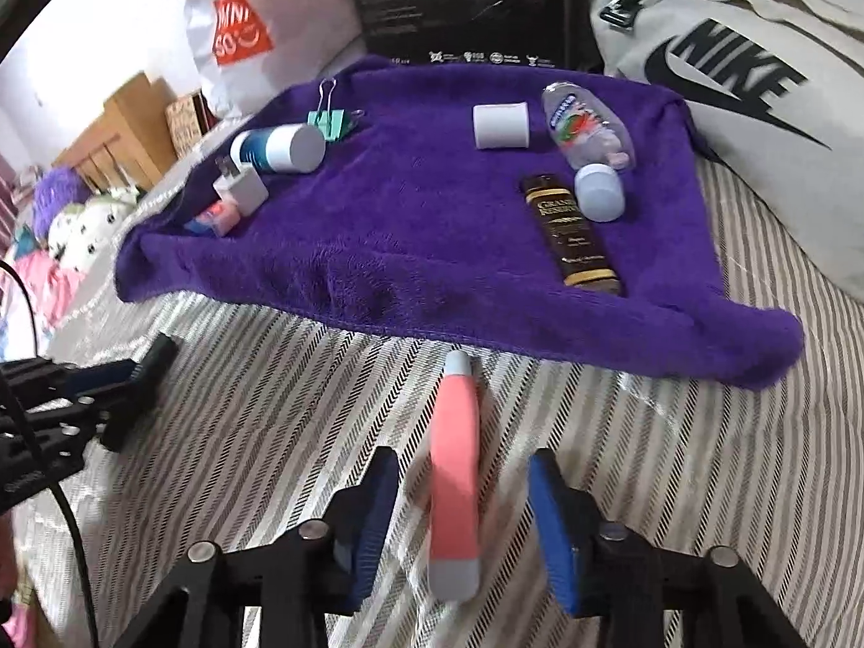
To fit around the pink tube seen at (454, 478), the fingers should spread 16 mm.
Measured point to point, the dark brown tube seen at (571, 236) and the pink tube seen at (454, 478) are 110 mm apart.
